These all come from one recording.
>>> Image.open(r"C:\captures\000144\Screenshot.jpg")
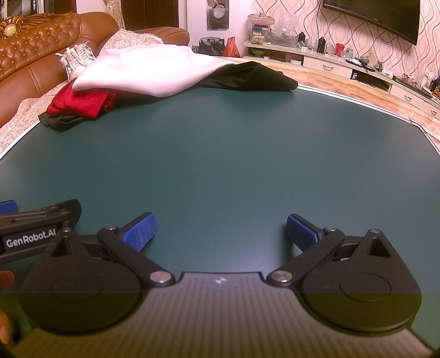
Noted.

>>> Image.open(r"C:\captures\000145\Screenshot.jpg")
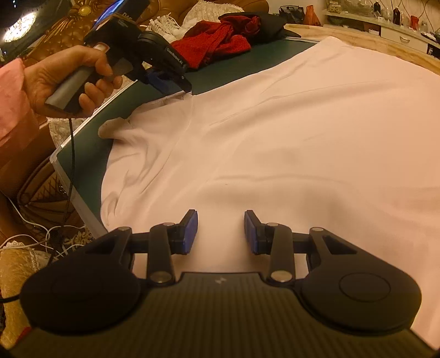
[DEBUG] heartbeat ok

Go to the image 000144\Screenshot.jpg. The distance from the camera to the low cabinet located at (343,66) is 57.5 inches.
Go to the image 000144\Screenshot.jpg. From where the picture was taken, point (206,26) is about 63.0 inches away.
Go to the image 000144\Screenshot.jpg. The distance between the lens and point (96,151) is 7.9 inches.
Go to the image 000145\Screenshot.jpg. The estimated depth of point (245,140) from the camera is 9.8 inches.
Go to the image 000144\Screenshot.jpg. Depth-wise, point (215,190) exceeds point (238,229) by 1.0 inches.
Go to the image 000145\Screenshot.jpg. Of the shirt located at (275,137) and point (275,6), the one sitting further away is point (275,6).
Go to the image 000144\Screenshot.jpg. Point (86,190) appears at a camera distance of 6.2 inches.
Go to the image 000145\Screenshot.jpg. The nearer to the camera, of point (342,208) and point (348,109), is point (342,208).
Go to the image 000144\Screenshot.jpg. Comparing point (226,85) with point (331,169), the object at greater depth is point (226,85).
